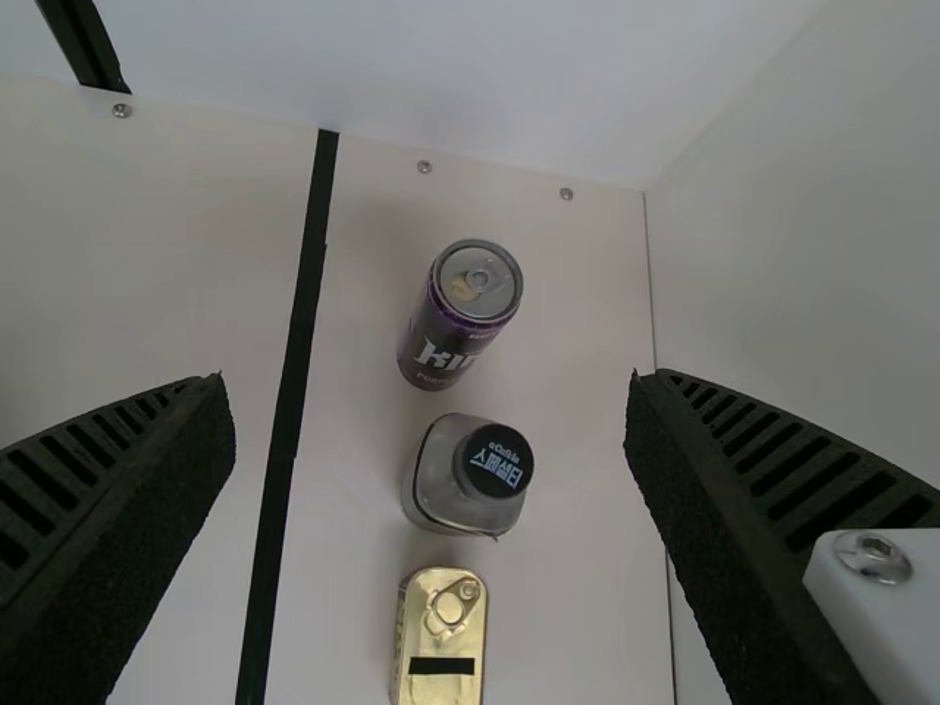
Prompt: Does the can located at (472,294) stretch wider than 0.029 m?
1. Yes 2. No
Response: 1

Prompt: So how far away from us is the can located at (472,294) in this picture?
1. 0.179 m 2. 0.051 m 3. 0.095 m 4. 0.336 m
Response: 4

